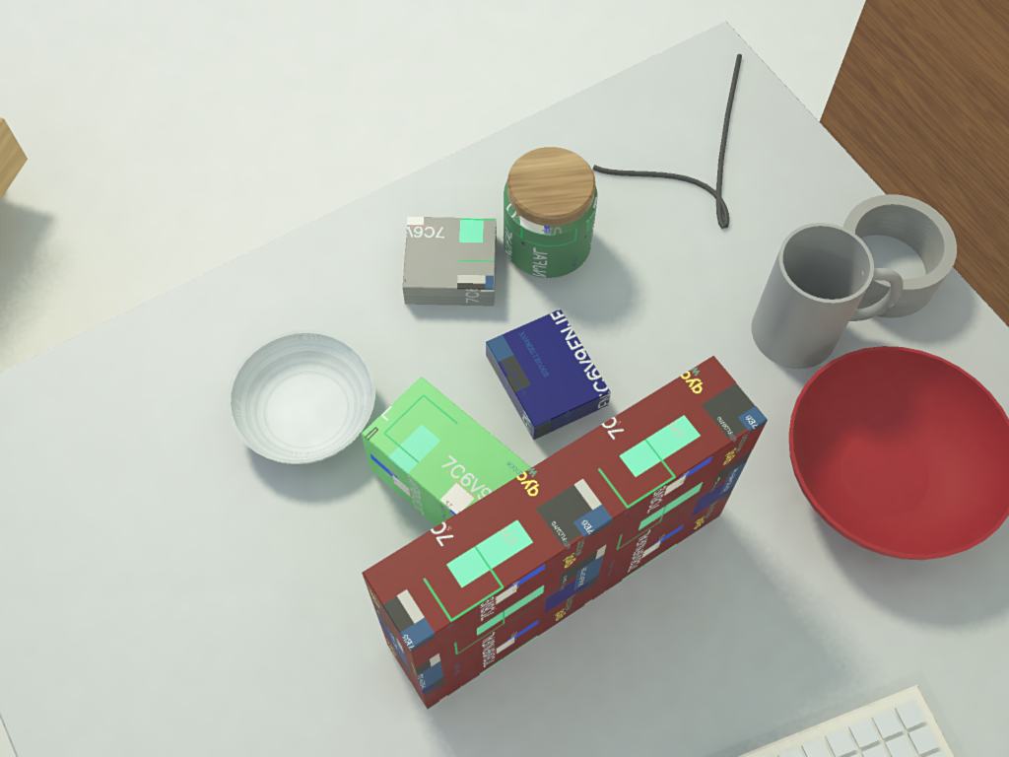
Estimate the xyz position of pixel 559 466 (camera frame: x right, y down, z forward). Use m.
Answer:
(0.035, 0.057, 0.744)

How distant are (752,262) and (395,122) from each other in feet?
4.038

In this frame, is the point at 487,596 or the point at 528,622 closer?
the point at 487,596

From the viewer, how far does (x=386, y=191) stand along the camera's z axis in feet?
3.499

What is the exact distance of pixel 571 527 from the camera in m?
0.726

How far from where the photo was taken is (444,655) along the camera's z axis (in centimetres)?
75.5

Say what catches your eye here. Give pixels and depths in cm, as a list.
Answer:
- box (449, 261): 99.8 cm

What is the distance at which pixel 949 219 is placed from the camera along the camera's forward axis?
1.366 m

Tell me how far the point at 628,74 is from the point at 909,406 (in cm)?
42.3

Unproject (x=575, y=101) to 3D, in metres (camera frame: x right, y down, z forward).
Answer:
(0.069, -0.268, 1.115)

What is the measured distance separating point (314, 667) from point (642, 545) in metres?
0.263

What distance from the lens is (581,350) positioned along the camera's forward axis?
962 millimetres

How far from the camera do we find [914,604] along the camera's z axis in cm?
89.4

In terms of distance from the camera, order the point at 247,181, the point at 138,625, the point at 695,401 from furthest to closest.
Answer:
the point at 247,181, the point at 138,625, the point at 695,401

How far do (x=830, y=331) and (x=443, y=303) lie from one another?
326 millimetres

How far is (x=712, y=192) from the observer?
1.062 m

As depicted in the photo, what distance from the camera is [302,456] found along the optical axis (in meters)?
0.932

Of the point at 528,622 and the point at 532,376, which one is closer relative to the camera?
the point at 528,622
